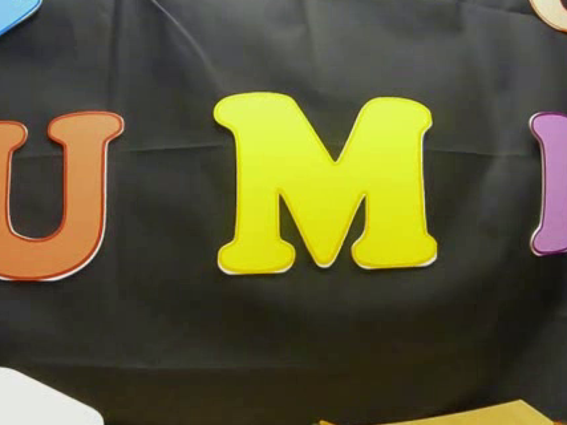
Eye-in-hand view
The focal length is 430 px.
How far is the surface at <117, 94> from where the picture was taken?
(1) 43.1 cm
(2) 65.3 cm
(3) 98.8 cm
2
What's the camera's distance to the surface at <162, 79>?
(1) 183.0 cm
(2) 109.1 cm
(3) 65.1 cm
3
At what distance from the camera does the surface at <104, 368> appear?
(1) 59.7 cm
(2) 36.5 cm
1
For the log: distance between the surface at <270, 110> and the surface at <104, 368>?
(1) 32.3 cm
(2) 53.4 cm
2
